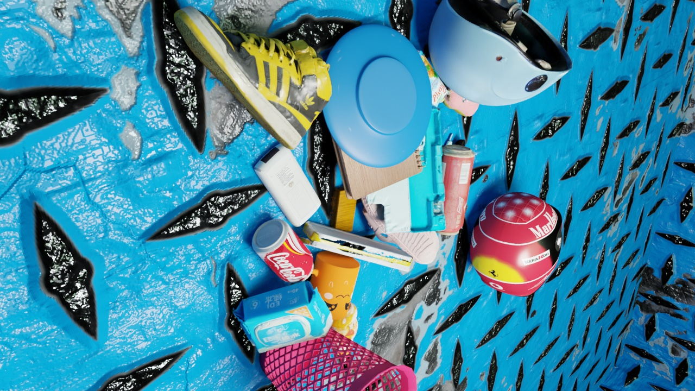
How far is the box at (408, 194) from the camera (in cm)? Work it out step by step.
Edges: (432, 108), (436, 231)
True size ≈ 21.7 cm
Size in pixels = √((436 - 432)² + (231 - 108)²) = 123 px
Focal length ≈ 500 px
Depth = focal length · true size / size in pixels = 500 · 21.7 / 123 = 88.2 cm
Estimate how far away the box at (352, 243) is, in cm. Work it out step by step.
Edges: (303, 231), (412, 264)
True size ≈ 19.6 cm
Size in pixels = √((412 - 303)² + (264 - 231)²) = 114 px
Depth = focal length · true size / size in pixels = 500 · 19.6 / 114 = 86.0 cm
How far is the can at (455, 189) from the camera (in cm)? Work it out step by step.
Edges: (458, 144), (456, 233)
True size ≈ 17.3 cm
Size in pixels = √((458 - 456)² + (233 - 144)²) = 89 px
Depth = focal length · true size / size in pixels = 500 · 17.3 / 89 = 97.2 cm
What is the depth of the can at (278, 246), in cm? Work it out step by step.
Edges: (261, 225), (306, 279)
True size ≈ 11.1 cm
Size in pixels = √((306 - 261)² + (279 - 225)²) = 70 px
Depth = focal length · true size / size in pixels = 500 · 11.1 / 70 = 79.3 cm
